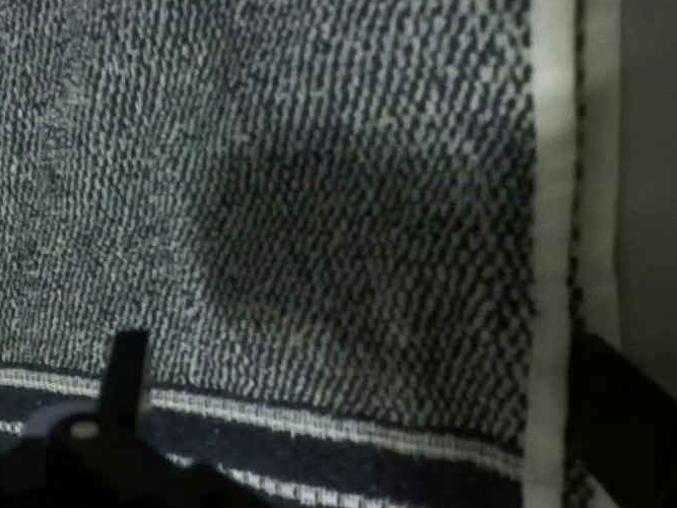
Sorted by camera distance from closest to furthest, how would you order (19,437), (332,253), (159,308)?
1. (332,253)
2. (159,308)
3. (19,437)

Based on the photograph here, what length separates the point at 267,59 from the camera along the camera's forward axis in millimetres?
189

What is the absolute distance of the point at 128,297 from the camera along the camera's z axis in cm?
22.3

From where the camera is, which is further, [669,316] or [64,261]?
[64,261]

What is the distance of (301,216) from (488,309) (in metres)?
0.051

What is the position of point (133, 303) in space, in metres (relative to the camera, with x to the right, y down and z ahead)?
(-0.063, 0.015, 0.222)

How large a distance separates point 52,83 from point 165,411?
10.8cm

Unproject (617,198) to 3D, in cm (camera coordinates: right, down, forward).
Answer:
(5.9, -1.2, 17.4)

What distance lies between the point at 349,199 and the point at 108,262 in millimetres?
85

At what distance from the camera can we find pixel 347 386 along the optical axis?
192mm

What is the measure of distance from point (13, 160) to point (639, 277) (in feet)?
0.613

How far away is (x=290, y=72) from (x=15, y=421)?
165 millimetres

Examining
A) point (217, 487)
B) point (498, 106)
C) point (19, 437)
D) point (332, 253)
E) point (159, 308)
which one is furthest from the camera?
point (19, 437)

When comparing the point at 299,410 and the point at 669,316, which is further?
the point at 299,410

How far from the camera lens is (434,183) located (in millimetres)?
175

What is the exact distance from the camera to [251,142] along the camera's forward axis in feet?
0.639

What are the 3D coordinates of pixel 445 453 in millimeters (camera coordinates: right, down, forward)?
(25, 48, 183)

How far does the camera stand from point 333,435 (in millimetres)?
196

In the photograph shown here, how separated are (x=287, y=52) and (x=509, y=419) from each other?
3.99 inches

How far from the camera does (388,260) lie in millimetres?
183

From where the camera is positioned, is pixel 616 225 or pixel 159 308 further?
pixel 159 308

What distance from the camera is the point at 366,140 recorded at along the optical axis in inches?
7.13

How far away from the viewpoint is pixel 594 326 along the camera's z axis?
17.4 cm
